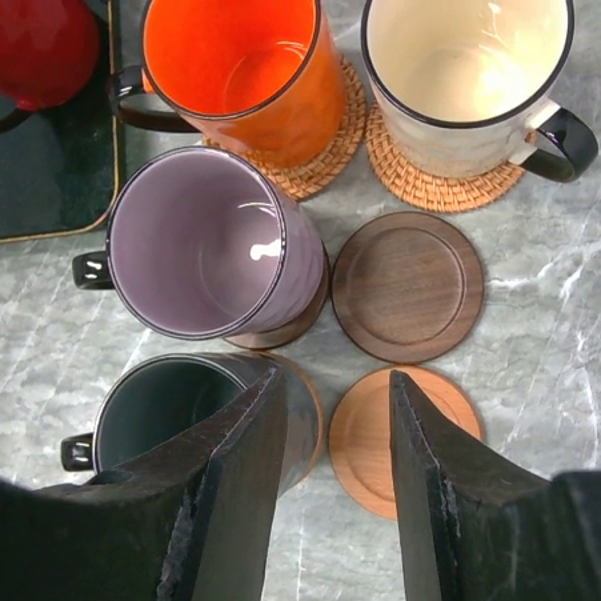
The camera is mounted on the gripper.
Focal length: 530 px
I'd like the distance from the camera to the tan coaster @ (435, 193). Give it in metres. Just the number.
0.307
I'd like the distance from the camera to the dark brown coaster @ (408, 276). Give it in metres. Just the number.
0.308
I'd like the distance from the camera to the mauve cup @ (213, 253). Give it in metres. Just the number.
0.321
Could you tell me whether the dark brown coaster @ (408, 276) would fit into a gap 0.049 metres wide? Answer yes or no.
no
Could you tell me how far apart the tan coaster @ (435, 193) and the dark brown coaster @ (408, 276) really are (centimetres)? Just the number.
5.1
